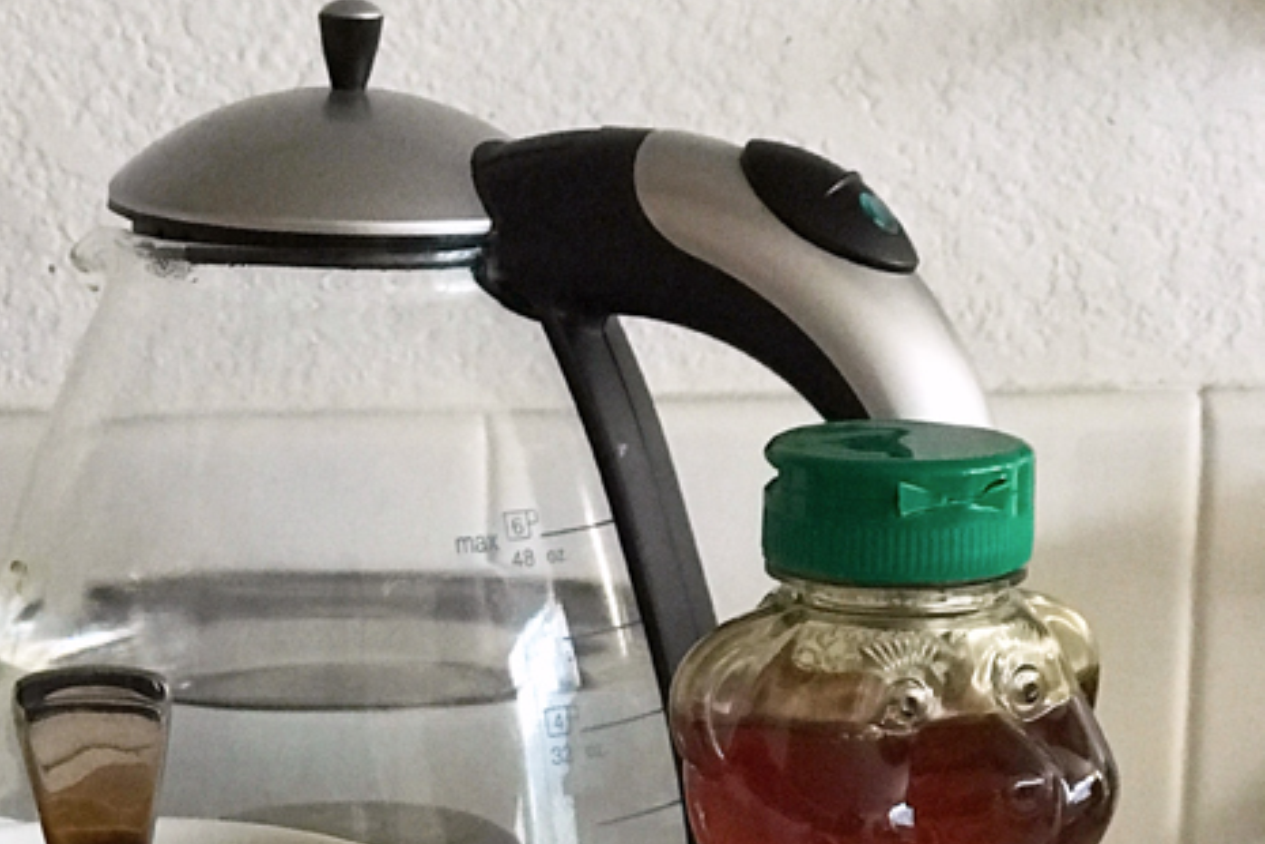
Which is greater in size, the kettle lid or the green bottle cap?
The kettle lid
